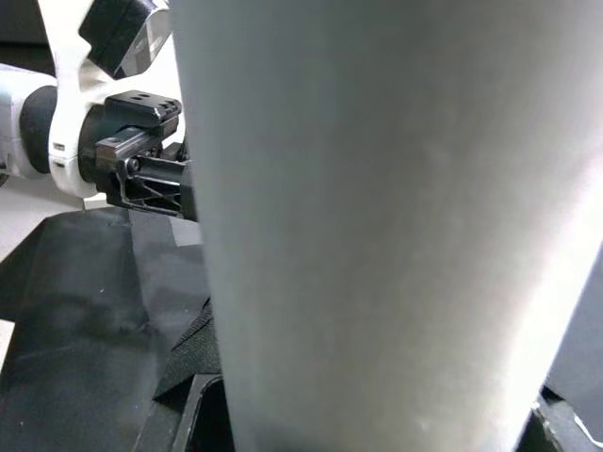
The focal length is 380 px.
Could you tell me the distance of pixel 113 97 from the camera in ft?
0.574

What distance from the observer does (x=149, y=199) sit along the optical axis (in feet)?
0.652

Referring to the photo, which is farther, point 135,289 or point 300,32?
point 135,289

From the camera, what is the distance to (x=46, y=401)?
19.5 centimetres

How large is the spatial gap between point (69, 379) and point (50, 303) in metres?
0.061

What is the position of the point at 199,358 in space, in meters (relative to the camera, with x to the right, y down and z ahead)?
(-0.019, 0.025, 0.069)

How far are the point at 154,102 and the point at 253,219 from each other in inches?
6.33

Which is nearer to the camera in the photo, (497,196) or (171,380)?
(497,196)

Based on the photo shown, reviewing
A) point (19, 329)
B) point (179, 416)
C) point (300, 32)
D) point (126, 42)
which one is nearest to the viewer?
point (300, 32)

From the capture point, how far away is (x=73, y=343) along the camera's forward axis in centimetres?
22.3

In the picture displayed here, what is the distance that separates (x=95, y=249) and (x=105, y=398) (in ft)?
0.418

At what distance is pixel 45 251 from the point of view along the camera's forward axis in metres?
0.276

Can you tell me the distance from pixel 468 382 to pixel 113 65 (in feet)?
0.591

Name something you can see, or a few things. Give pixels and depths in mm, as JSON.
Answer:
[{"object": "leg", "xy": [377, 227], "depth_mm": 45}]

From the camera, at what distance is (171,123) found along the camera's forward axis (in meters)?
0.196

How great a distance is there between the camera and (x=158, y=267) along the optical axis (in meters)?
0.284

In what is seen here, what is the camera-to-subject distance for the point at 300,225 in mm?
47

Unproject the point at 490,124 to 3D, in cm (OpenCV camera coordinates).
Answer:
(1.9, -1.0, 3.9)
